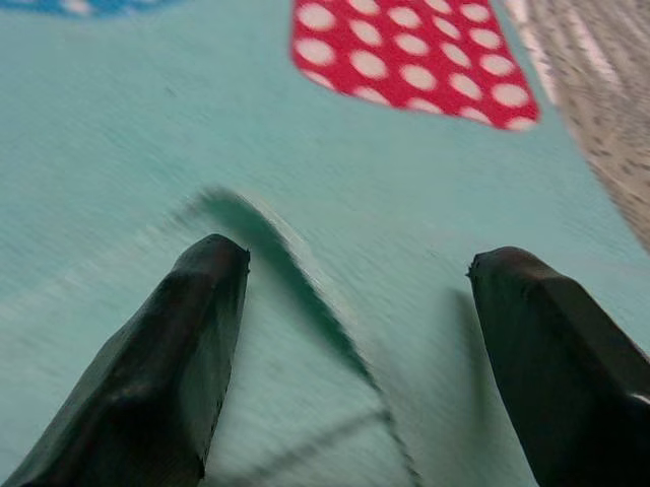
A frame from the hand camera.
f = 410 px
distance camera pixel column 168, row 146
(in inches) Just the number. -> 4.7
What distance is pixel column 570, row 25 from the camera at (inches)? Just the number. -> 11.1
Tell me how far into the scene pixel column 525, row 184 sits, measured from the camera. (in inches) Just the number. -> 6.1
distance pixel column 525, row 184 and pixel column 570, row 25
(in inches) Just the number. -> 7.9
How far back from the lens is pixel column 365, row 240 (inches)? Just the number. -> 4.4
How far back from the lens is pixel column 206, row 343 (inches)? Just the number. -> 2.7
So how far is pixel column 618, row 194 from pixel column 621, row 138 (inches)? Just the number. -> 2.3
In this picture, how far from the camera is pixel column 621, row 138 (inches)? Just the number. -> 8.3
